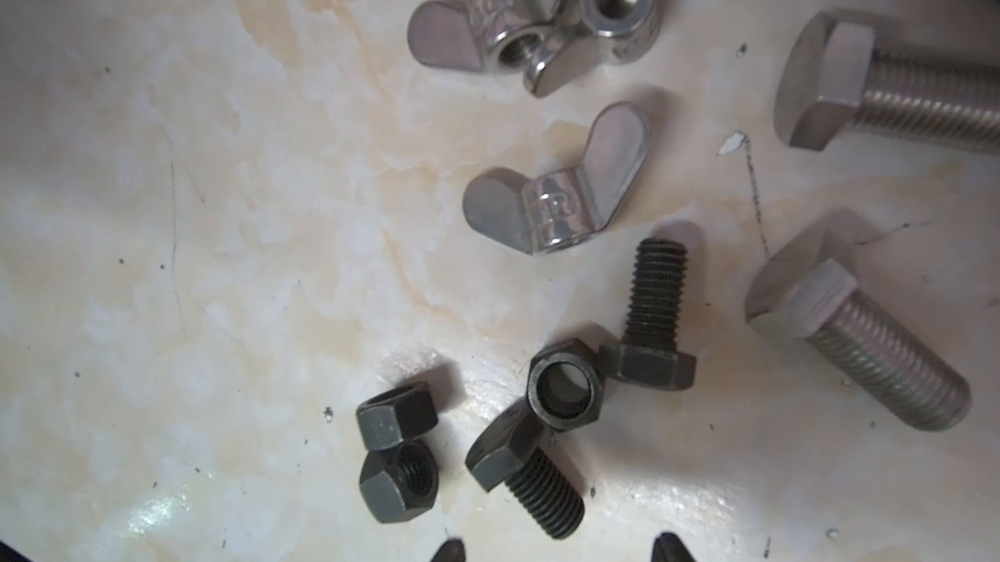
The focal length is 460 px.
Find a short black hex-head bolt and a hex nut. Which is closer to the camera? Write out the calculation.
Short black hex-head bolt: at (646, 362), depth ≈ 10.7 cm
Hex nut: at (398, 475), depth ≈ 12.7 cm
Comparison: 10.7 < 12.7
Answer: short black hex-head bolt
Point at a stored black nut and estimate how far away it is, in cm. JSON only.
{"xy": [398, 415], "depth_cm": 12.3}
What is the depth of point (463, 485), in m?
0.14
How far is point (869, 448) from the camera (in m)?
0.12
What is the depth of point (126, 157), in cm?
15.5
